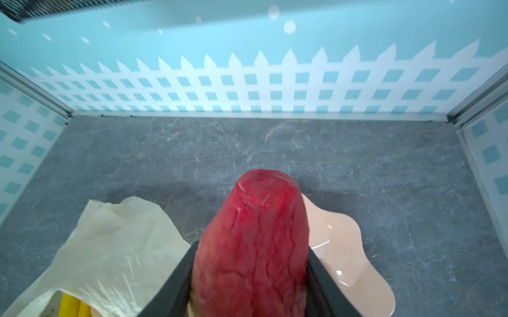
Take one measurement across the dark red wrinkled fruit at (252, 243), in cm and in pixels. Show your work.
True size ≈ 4.4 cm
Edges: (199, 242), (308, 246)
Size in the image = √((308 − 199)² + (246 − 242)²) = 109 px
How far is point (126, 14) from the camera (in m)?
0.35
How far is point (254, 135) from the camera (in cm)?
47.1
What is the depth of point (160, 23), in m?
0.35
